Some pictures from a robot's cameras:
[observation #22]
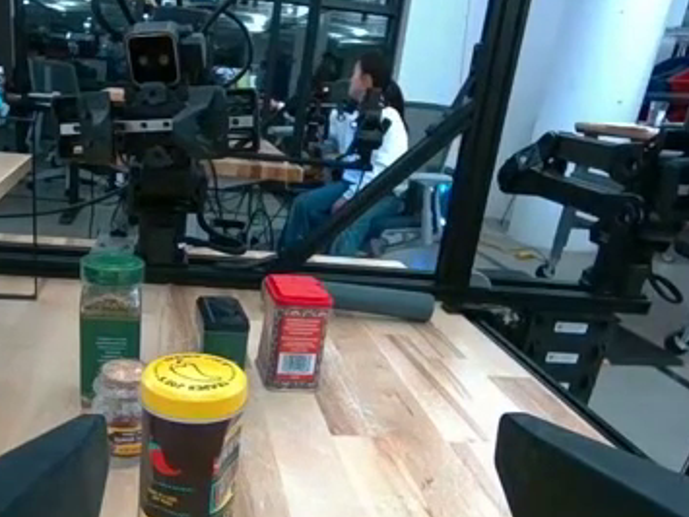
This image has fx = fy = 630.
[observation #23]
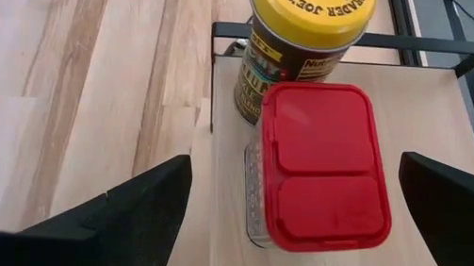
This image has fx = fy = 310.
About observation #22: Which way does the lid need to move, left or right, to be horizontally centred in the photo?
Right.
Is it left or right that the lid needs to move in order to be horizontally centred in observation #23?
Left.
